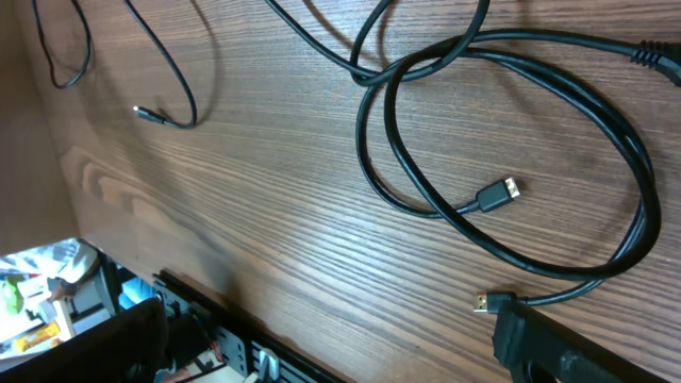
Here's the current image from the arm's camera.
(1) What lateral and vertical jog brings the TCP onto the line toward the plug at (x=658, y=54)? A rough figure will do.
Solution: Move the gripper 15 cm right and 6 cm up.
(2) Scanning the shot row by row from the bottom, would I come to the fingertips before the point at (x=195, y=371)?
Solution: No.
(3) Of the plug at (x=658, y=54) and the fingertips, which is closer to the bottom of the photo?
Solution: The fingertips are nearer the bottom of the photo than the plug at (x=658, y=54).
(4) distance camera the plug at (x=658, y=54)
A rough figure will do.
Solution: Maybe 16 cm.
